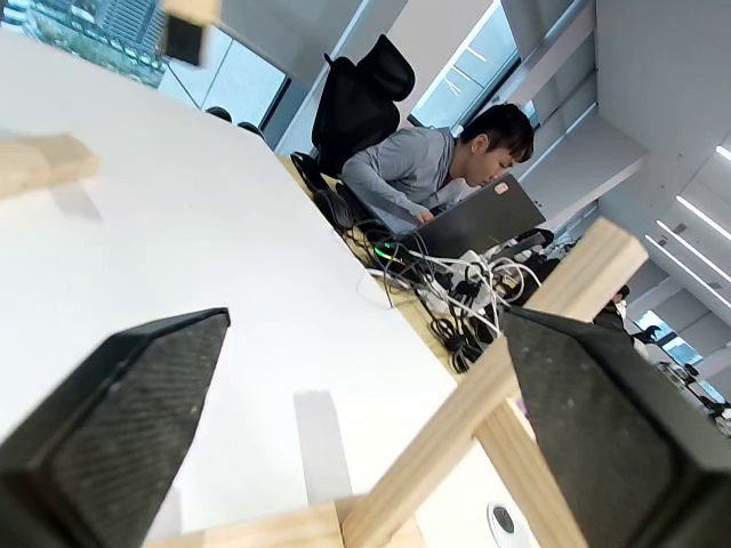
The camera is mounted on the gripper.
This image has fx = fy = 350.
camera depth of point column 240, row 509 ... 20.6 centimetres
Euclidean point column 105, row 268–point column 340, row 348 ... 22.0 centimetres
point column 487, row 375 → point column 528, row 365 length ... 8.9 centimetres
